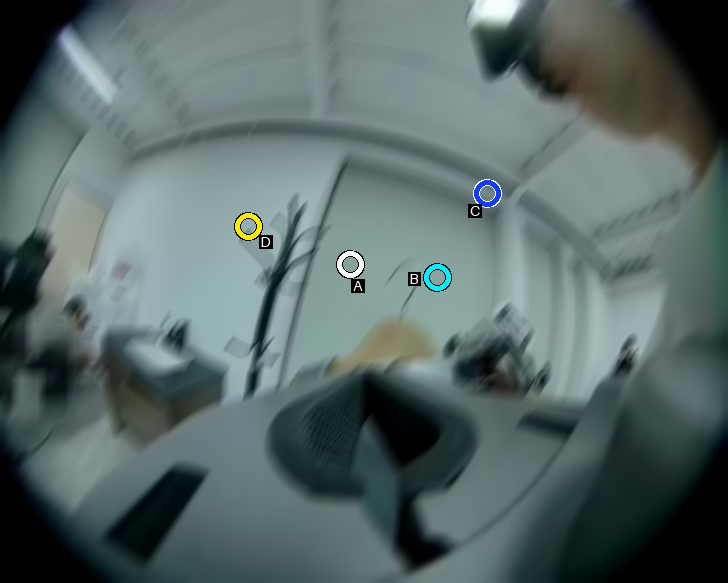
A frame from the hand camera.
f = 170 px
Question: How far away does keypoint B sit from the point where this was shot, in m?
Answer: 1.27 m.

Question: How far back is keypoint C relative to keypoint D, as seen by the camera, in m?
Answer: 0.27 m.

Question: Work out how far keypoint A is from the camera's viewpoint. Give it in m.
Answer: 1.22 m.

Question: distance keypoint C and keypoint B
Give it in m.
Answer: 1.01 m.

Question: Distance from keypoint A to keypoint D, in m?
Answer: 0.79 m.

